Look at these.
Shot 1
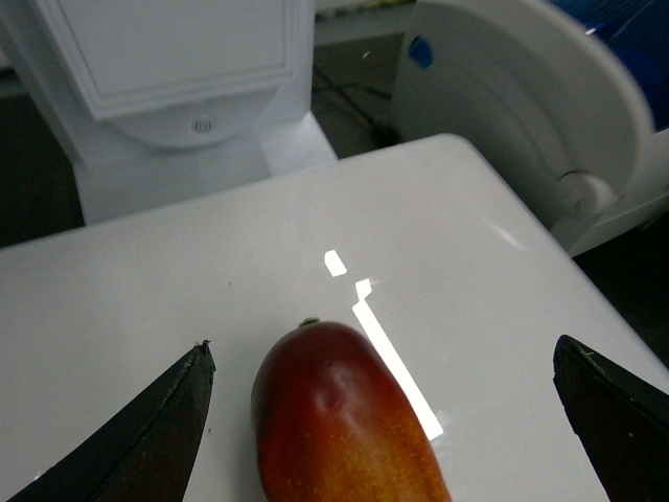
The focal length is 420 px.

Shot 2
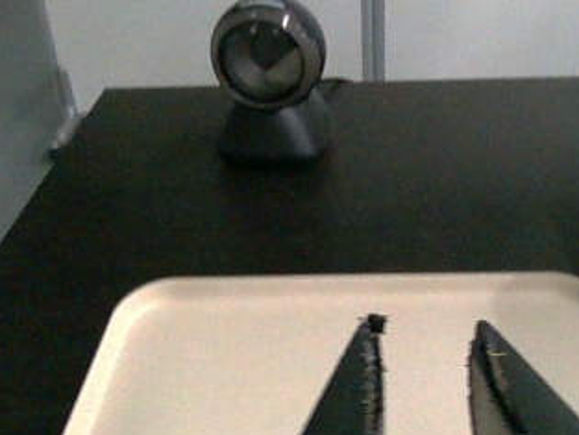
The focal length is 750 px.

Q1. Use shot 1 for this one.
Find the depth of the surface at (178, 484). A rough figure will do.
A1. 8 cm

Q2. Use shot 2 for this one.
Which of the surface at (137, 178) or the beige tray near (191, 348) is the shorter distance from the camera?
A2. The beige tray near (191, 348)

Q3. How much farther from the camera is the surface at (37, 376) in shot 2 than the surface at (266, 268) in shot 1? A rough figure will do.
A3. 21 cm

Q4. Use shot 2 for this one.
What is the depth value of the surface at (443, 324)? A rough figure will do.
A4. 45 cm

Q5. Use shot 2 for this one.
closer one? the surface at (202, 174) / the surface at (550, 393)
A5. The surface at (550, 393)

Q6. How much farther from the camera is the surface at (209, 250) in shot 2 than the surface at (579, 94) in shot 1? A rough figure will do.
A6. 29 cm

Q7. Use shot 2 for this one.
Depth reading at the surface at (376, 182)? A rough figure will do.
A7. 59 cm

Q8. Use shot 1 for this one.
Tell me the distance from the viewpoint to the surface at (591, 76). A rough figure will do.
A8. 24 cm

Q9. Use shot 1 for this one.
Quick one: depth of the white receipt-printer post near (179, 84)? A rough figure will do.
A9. 25 cm

